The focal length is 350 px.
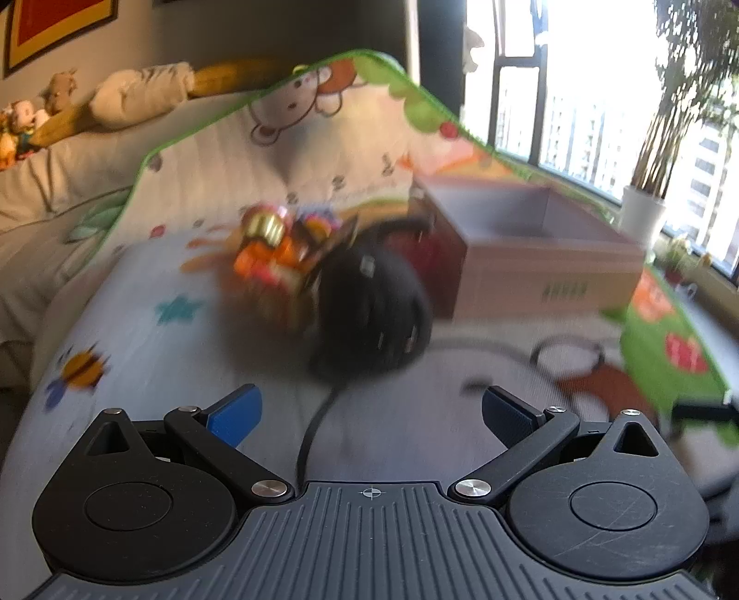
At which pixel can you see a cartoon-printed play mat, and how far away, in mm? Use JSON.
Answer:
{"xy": [153, 351], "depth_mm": 221}

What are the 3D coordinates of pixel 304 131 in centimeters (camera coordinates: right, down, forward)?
(-13.3, -34.6, 62.2)

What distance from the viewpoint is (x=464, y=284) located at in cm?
24.7

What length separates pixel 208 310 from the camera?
27.0cm

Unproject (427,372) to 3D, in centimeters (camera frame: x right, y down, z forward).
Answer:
(3.8, 4.5, 22.5)

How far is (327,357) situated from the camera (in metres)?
0.23

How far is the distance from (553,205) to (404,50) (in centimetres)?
74.1

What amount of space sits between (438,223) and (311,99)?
0.49 m

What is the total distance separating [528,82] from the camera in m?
2.37

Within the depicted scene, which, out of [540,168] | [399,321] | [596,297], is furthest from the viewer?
[540,168]

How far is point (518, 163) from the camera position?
2634mm

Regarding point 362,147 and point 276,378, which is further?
point 362,147

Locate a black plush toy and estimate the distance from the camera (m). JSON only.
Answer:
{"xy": [372, 309], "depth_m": 0.191}

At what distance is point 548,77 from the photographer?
7.016 ft

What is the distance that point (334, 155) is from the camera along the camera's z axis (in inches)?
25.16

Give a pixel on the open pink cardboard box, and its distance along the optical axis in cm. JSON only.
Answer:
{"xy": [550, 273], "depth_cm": 24.7}

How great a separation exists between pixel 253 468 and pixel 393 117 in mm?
687

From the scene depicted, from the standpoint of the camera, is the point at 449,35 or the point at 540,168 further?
the point at 540,168

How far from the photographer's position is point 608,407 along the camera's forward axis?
7.47 inches

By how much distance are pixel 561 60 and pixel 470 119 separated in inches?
56.84
